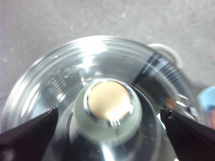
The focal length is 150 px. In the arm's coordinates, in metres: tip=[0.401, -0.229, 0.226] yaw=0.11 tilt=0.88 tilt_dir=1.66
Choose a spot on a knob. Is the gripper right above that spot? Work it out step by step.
Knob: at (107, 101)
Spot straight below the gripper: (109, 113)
Error right in the picture ≈ -0.002 m
Error up in the picture ≈ 0.010 m
Picture right, in the arm's axes = (cos(yaw), sin(yaw)) = (cos(0.11), sin(0.11)) = (0.994, 0.110)
Picture up, in the arm's axes = (-sin(yaw), cos(yaw)) = (-0.110, 0.994)
Move = error right × picture right + error up × picture up = -0.002 × (0.994, 0.110) + 0.010 × (-0.110, 0.994) = (-0.003, 0.010) m
New position = tip + move = (0.401, -0.229) + (-0.003, 0.010) = (0.398, -0.219) m
Length of the move = √((-0.003)² + 0.010²) = 0.010 m
Lined up (within 0.02 m)? 0.010 < 0.02, so yes
